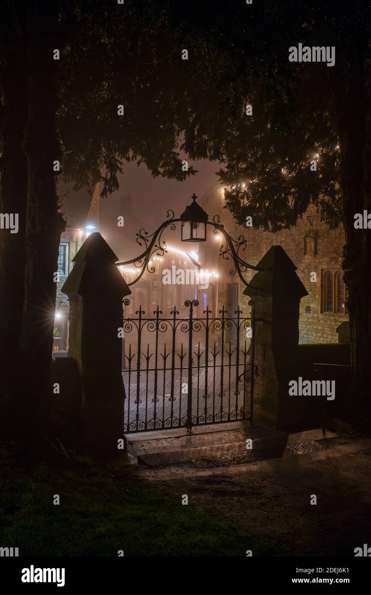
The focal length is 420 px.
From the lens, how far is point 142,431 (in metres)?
7.40

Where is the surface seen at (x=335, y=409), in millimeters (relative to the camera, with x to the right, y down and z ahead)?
(3091, 2306, 8641)

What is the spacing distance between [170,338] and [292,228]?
1240 centimetres

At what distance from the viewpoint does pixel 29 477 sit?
4.66 metres

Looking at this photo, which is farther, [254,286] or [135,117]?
[135,117]

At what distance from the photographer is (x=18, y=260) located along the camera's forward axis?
595cm

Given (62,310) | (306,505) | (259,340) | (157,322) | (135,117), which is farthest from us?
(62,310)

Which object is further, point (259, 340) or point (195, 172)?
point (195, 172)

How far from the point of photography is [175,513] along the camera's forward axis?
425 cm

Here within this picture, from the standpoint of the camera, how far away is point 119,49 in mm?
8984

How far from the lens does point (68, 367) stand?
675cm

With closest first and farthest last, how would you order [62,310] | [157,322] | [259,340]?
[157,322] → [259,340] → [62,310]

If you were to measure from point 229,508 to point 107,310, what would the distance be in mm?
3511

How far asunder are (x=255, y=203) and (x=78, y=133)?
5166 mm

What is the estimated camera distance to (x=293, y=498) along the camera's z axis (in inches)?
190

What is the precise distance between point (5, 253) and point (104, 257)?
1.54 meters

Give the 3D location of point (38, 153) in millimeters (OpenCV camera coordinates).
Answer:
(-1964, -1935, 5617)

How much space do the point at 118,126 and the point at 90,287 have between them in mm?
5585

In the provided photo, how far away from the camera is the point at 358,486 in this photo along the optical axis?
5164 mm

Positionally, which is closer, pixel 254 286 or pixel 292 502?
pixel 292 502

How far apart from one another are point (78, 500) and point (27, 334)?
2.32 m

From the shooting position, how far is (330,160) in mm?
10492

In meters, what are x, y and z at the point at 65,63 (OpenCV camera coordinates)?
(-2.44, -4.78, 8.55)
